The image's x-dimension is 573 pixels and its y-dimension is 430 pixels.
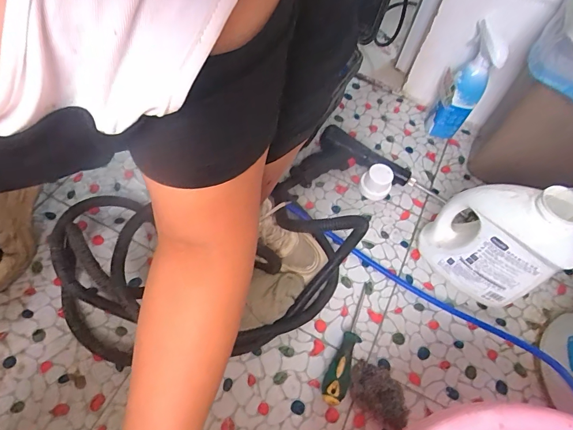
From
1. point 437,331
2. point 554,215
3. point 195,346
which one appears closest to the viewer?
point 195,346

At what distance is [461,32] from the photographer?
24.05 inches

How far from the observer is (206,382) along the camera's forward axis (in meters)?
0.281

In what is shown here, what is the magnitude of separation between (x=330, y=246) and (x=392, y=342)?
17.4 cm

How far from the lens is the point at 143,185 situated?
26.16 inches

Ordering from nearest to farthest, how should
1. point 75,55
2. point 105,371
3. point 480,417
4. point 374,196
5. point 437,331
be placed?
point 75,55 → point 480,417 → point 105,371 → point 437,331 → point 374,196

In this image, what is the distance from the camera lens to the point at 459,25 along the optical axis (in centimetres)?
60.8

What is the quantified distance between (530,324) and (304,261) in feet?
1.138

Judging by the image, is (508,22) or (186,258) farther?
(508,22)

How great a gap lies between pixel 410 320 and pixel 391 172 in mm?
248

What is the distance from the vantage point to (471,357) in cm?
56.2

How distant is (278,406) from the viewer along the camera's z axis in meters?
0.528

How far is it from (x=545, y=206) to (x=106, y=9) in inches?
18.21

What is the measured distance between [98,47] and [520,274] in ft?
1.741

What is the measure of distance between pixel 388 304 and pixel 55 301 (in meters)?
0.509

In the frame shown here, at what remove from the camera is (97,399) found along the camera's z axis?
0.511 meters

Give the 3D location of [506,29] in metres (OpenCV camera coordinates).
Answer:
(0.319, -0.268, 0.551)

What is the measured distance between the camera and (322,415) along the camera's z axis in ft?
1.708

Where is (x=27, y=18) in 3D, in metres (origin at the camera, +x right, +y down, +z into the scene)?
(-0.110, -0.083, 0.162)

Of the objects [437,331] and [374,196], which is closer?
[437,331]

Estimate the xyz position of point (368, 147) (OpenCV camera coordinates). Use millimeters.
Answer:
(152, -125, 708)

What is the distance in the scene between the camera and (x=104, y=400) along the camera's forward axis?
51.0 centimetres
